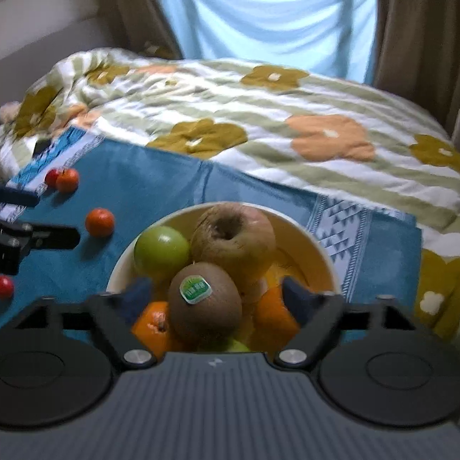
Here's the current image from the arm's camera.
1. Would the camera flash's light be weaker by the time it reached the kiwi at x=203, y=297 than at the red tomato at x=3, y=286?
no
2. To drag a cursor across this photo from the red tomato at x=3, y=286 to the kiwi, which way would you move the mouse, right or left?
right
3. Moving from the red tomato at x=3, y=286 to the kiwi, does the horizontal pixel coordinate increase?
yes
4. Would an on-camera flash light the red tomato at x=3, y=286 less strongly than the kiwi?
yes
